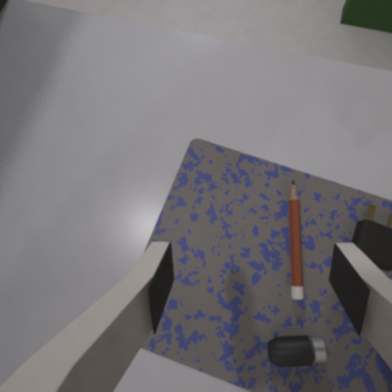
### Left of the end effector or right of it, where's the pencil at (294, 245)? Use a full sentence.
With respect to the fingers, the pencil at (294, 245) is located on the right.

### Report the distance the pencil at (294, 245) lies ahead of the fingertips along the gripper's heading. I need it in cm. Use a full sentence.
The remaining forward travel before the fingers are even with the pencil at (294, 245) is 8.8 cm.

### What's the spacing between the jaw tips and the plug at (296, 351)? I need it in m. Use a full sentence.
The plug at (296, 351) sits 0.117 m from the gripper's fingertips.

